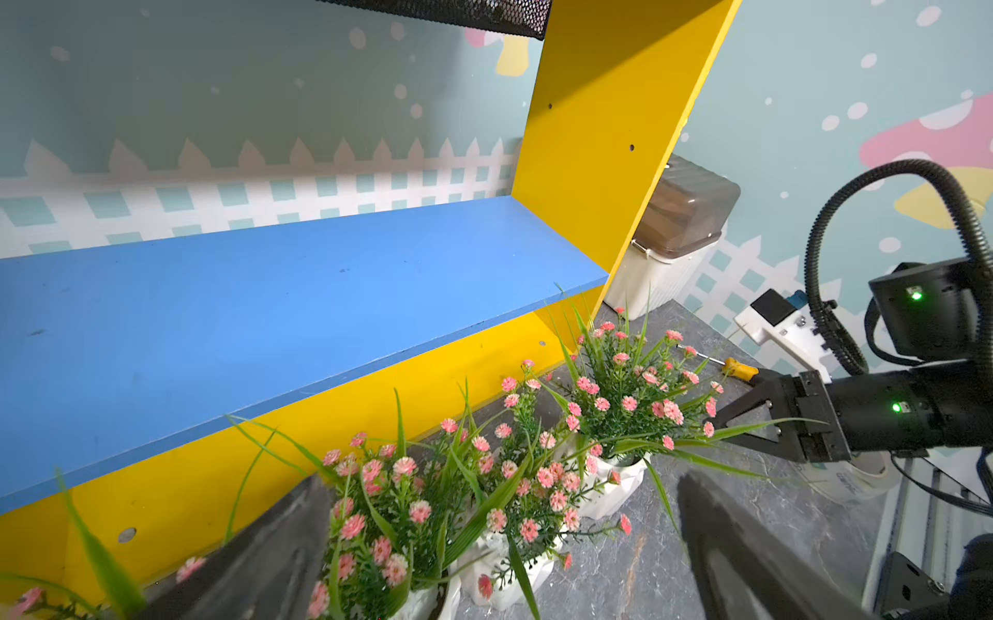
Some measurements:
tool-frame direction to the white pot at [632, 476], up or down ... down
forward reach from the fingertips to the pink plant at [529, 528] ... 2.2 in
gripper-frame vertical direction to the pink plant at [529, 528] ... down
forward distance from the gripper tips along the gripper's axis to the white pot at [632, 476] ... 5.6 in
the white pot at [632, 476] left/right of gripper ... right
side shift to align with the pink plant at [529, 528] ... right by 0.6 in
